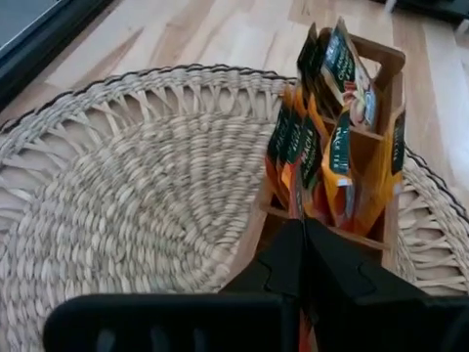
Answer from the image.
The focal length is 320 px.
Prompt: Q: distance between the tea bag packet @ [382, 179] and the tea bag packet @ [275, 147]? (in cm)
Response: 5.7

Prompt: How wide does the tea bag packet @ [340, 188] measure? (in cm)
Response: 1.5

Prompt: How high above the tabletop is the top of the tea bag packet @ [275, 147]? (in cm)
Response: 7.6

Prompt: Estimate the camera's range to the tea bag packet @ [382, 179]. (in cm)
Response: 16.1

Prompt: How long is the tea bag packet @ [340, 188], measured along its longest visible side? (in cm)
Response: 5.5

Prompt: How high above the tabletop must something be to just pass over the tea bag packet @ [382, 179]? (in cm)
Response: 8.6

